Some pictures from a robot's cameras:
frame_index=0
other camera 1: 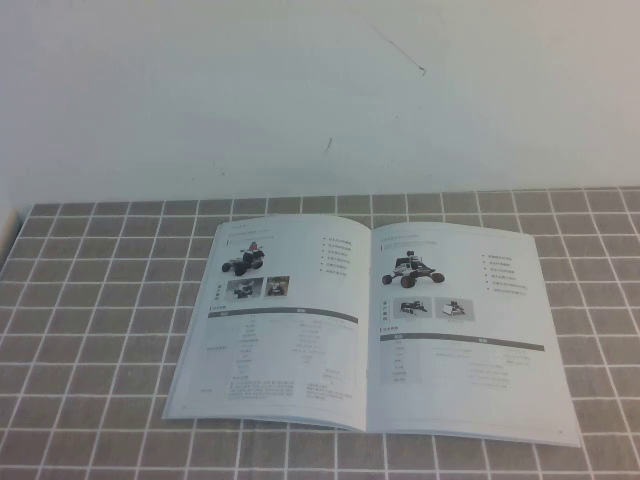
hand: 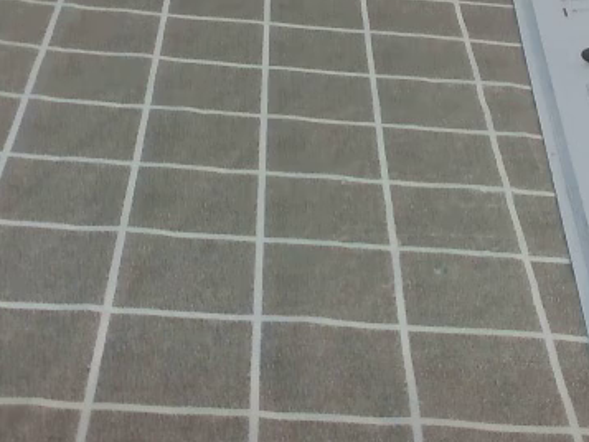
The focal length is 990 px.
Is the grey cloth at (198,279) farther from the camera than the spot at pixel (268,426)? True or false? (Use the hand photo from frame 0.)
true
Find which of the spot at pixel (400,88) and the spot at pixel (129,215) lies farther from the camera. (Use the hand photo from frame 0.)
the spot at pixel (400,88)
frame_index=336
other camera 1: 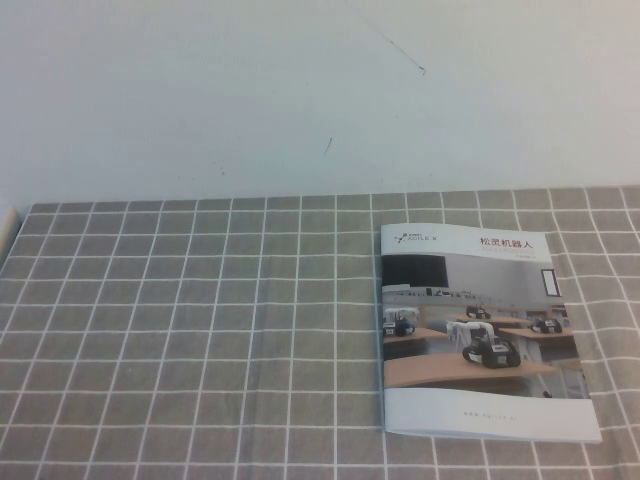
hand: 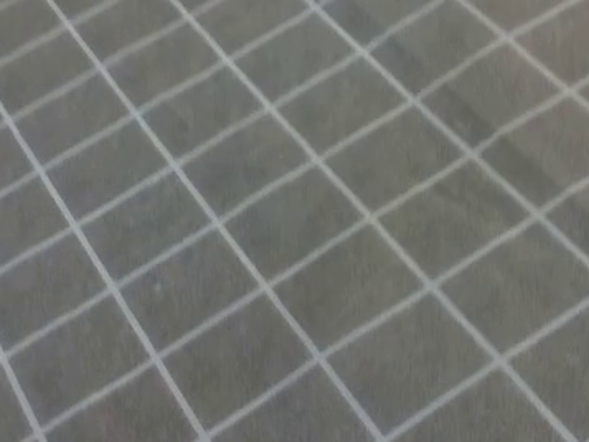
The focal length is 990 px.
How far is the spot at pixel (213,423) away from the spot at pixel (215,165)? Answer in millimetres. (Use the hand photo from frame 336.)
126 millimeters
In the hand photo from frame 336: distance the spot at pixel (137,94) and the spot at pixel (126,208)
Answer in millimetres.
70 millimeters
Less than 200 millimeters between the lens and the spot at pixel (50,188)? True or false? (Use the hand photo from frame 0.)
false
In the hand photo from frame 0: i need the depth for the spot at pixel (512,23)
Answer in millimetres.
535 millimeters
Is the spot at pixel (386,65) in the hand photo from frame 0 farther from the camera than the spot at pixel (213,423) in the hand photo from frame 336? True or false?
true
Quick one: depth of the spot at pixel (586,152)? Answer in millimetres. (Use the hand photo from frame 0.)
444 millimeters
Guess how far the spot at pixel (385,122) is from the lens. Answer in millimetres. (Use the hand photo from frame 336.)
438 millimeters
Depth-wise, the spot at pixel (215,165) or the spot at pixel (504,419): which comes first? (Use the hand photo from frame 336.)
the spot at pixel (504,419)
